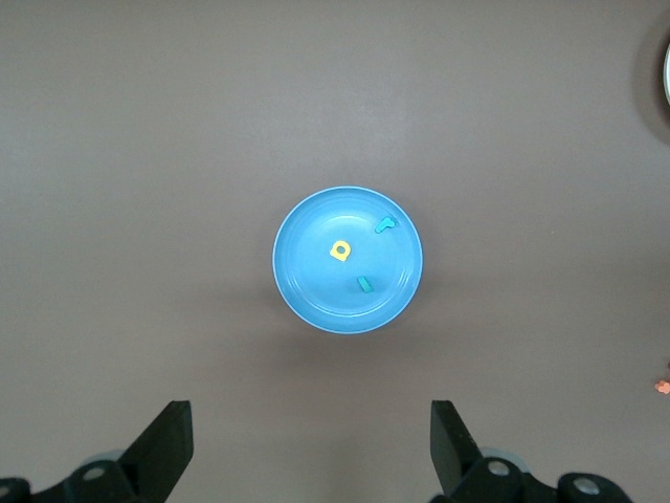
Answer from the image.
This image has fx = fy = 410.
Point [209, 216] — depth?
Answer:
55.5 cm.
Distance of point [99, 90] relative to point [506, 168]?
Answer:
55.0 cm.
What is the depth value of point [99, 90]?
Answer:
53.4 cm.
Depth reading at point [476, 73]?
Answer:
52.2 cm.
